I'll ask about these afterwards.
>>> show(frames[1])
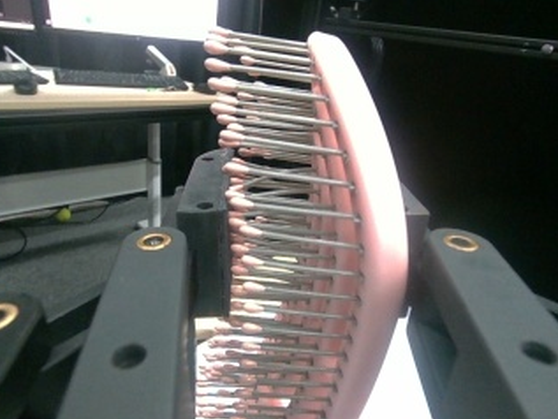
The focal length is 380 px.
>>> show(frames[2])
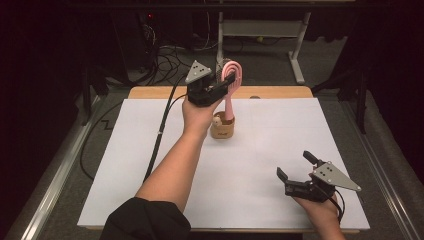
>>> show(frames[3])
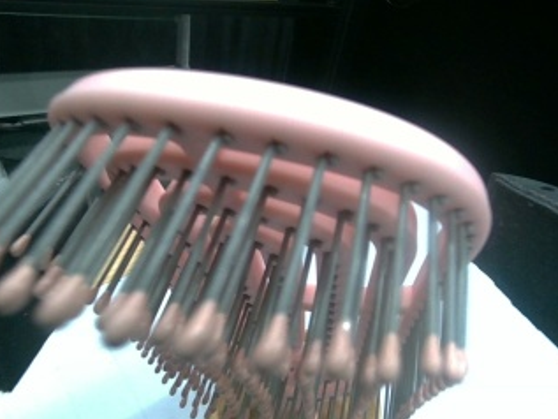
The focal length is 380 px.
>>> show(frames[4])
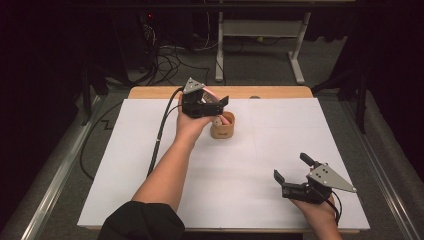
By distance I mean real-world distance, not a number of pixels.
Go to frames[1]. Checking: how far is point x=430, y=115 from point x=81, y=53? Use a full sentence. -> distance from point x=430, y=115 to point x=81, y=53 is roughly 4.7 ft
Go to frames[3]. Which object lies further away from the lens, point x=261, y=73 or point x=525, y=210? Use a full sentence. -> Between point x=261, y=73 and point x=525, y=210, the one lying at greater depth is point x=261, y=73.
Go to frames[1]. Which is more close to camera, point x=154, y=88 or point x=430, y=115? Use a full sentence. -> From the camera's viewpoint, the closer of point x=154, y=88 and point x=430, y=115 is point x=430, y=115.
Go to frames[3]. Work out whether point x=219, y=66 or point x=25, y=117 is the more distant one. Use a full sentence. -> Checking point x=219, y=66 against point x=25, y=117, the farther from the camera turns out to be point x=219, y=66.
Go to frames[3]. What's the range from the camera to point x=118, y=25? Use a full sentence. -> From the look of it, point x=118, y=25 is 5.0 ft from the camera.
